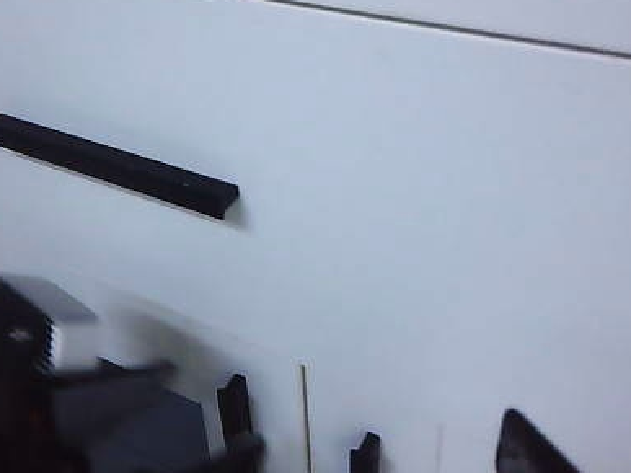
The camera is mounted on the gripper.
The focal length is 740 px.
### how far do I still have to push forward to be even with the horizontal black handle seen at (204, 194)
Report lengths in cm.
19 cm

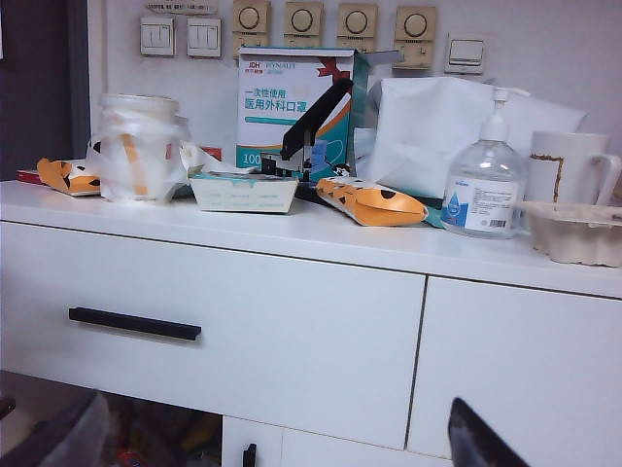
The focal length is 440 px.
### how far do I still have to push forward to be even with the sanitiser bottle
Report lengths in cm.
37 cm

